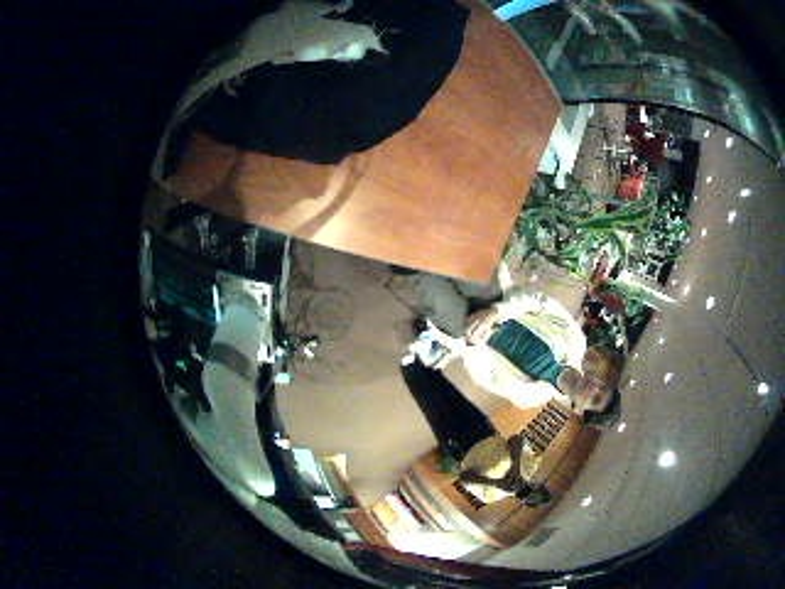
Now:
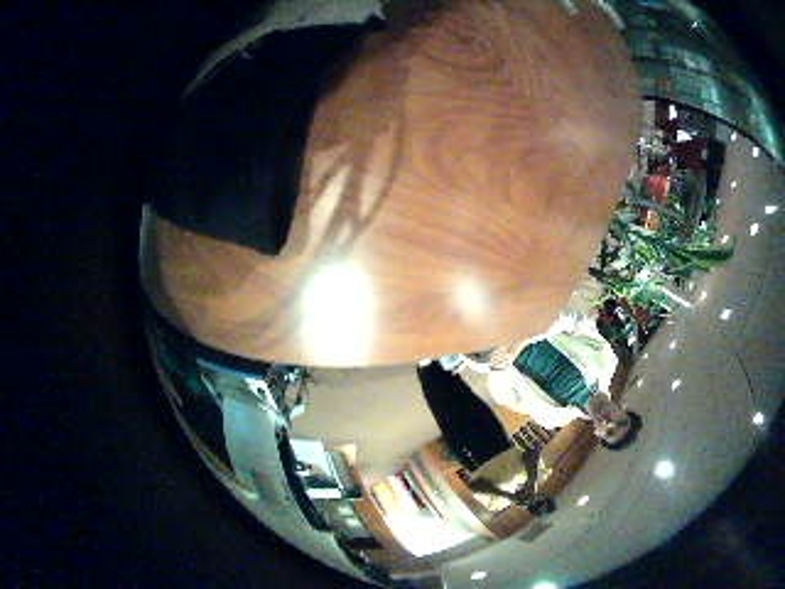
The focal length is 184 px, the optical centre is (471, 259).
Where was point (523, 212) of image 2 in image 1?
[434, 174]
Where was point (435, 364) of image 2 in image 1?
[416, 360]
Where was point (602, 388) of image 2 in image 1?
[571, 364]
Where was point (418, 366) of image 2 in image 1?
[401, 364]
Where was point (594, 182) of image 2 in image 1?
[495, 162]
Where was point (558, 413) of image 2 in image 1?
[530, 389]
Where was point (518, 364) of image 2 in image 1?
[492, 344]
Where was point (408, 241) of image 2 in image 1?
[375, 181]
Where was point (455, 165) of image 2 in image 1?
[394, 152]
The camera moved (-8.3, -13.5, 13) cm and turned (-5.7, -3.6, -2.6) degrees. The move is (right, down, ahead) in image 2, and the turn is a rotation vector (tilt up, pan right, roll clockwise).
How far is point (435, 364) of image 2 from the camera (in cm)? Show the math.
In image 1: (416, 360)
Lens distortion: too large to triangulate
Depth by eye ≈ 133.6 cm
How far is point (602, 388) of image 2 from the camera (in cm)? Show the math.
In image 1: (571, 364)
Lens distortion: too large to triangulate
Depth by eye ≈ 56.5 cm
